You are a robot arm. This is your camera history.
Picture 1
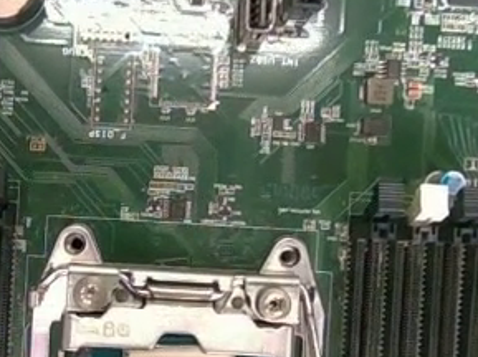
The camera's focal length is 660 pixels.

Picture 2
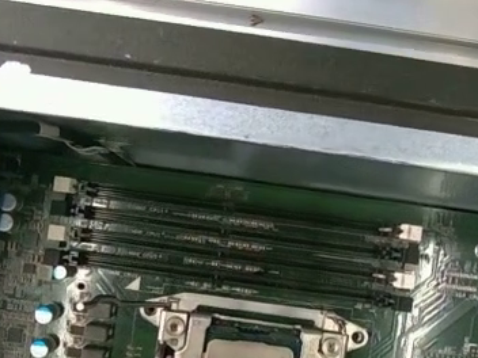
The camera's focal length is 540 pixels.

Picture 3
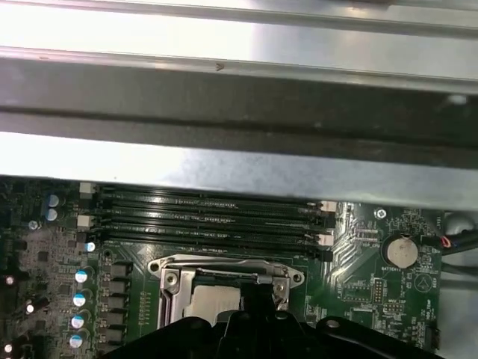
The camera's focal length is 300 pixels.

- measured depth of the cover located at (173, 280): 7.4 inches
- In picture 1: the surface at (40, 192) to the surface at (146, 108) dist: 1.4 inches
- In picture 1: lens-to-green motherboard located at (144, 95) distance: 6.8 inches
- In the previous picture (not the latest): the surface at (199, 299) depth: 9.3 inches
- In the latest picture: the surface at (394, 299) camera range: 7.7 inches
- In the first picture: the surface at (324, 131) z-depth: 7.1 inches
